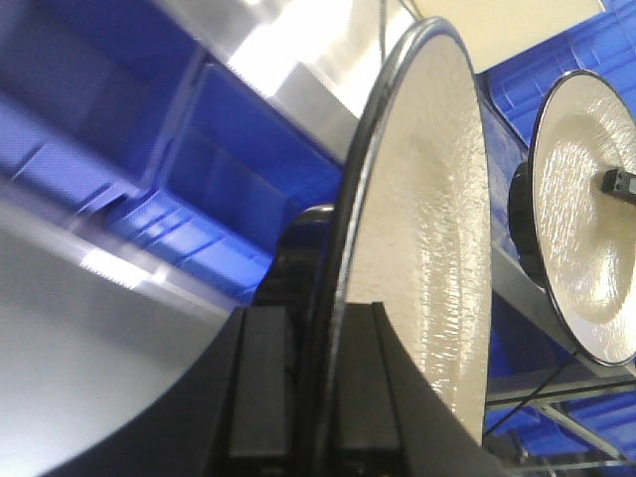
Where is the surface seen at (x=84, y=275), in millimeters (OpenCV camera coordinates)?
(-525, 138, 1160)

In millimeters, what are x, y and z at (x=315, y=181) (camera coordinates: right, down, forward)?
(19, -78, 1059)

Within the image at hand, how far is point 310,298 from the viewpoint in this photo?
0.10 m

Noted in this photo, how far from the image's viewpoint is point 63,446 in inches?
39.31

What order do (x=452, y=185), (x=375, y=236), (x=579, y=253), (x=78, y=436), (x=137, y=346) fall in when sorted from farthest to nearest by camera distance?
(x=137, y=346) > (x=78, y=436) > (x=579, y=253) > (x=452, y=185) > (x=375, y=236)

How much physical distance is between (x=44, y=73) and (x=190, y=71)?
0.23 meters

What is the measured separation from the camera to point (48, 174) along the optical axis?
2.283ft

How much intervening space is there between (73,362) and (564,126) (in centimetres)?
105.0

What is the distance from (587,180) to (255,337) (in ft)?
1.51

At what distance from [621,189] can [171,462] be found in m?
0.52

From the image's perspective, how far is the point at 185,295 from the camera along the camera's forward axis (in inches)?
34.00

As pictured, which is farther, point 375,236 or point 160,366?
point 160,366

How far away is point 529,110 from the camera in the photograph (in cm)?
90.5

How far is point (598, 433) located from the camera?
1.16m

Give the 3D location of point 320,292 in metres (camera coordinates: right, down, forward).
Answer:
(0.003, 0.015, 0.095)

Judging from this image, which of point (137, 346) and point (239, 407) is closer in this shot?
point (239, 407)

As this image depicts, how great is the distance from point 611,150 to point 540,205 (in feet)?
0.43

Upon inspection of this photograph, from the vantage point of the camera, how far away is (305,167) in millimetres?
1037

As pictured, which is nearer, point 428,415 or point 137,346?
point 428,415

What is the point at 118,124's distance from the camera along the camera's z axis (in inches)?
33.00

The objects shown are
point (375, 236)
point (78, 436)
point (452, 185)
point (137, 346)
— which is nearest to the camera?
point (375, 236)

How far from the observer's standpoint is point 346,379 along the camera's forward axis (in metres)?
0.09

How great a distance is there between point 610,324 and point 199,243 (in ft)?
1.91
